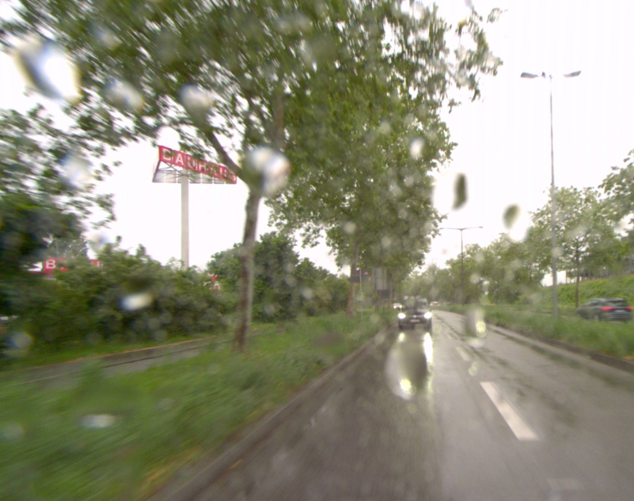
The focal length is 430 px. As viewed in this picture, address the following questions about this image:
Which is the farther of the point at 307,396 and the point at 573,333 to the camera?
the point at 573,333

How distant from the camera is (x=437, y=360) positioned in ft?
35.0

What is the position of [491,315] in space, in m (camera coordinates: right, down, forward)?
(10.96, 4.00, 24.76)

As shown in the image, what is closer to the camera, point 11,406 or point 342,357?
point 11,406

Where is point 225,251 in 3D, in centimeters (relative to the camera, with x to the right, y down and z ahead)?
(-610, 24, 3444)

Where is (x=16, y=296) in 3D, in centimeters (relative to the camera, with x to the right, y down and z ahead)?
(-712, 127, 1275)

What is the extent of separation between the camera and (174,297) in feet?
63.7

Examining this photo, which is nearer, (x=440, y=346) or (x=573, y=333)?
(x=573, y=333)

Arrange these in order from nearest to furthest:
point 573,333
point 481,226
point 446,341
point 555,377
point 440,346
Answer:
point 555,377 → point 573,333 → point 440,346 → point 446,341 → point 481,226

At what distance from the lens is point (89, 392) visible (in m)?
6.83

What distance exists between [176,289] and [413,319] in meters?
10.9

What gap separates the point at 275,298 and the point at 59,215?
20056 mm

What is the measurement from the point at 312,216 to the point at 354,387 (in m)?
18.9

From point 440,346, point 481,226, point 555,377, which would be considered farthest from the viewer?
point 481,226

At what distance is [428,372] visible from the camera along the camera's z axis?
904 centimetres

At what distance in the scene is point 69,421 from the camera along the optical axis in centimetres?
601

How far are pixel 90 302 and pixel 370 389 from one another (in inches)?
494

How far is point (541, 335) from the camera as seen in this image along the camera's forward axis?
13649mm

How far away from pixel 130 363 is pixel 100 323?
14.5ft

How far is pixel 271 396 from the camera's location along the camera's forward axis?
6.47 metres

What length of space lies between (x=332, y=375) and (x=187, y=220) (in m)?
55.0

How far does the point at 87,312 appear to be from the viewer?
1728 cm

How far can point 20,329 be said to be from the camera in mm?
14965
